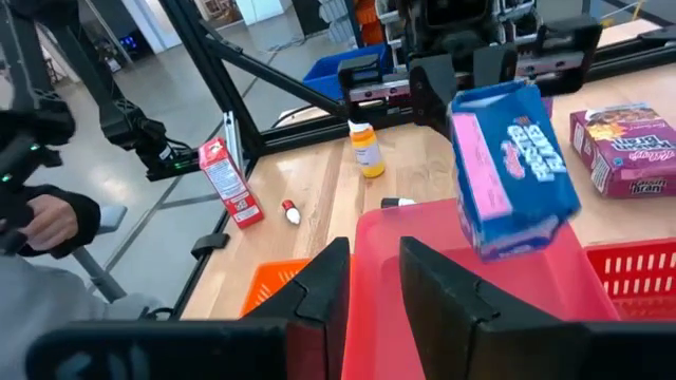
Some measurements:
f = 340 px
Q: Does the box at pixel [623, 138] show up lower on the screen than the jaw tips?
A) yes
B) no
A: B
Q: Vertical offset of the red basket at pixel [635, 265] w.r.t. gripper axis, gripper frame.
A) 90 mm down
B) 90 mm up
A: A
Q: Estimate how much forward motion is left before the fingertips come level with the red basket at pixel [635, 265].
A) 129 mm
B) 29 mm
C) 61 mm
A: A
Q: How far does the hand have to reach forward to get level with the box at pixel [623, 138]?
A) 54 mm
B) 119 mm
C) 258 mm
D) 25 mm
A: C
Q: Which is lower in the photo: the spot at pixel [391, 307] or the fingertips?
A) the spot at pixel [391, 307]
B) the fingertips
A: A
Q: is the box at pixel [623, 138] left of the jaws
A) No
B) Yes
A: A
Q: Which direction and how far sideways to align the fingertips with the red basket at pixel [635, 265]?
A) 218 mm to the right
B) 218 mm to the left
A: A
